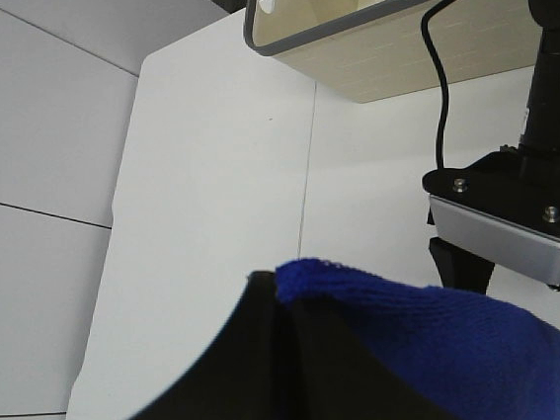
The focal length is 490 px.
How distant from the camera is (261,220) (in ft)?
2.65

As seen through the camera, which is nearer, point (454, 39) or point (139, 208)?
point (454, 39)

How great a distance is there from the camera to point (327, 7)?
71.6 cm

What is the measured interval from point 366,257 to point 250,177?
285 mm

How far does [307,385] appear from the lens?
75 millimetres

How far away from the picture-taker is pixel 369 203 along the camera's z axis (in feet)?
2.20

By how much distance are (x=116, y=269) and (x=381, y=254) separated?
0.67 metres

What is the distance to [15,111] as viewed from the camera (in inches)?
39.67

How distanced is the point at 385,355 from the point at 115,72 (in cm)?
121.6

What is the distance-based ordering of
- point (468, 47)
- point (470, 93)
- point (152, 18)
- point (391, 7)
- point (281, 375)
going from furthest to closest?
point (152, 18), point (470, 93), point (468, 47), point (391, 7), point (281, 375)

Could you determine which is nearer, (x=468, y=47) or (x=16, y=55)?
(x=468, y=47)

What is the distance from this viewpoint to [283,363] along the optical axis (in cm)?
10.8

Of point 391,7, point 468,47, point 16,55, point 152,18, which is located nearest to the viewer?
point 391,7

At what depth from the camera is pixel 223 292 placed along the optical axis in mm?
830

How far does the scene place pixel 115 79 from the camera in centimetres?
119.2

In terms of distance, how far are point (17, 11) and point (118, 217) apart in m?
0.49

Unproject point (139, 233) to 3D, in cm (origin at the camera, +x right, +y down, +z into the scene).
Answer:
(-30.1, 5.0, 105.2)

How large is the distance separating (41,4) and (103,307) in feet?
2.23

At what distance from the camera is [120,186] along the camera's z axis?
45.70 inches

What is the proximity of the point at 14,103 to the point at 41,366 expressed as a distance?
0.55m

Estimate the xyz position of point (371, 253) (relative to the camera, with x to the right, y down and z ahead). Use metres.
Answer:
(0.122, 0.057, 0.651)

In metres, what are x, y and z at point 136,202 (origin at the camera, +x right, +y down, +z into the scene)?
(-0.321, -0.018, 1.094)
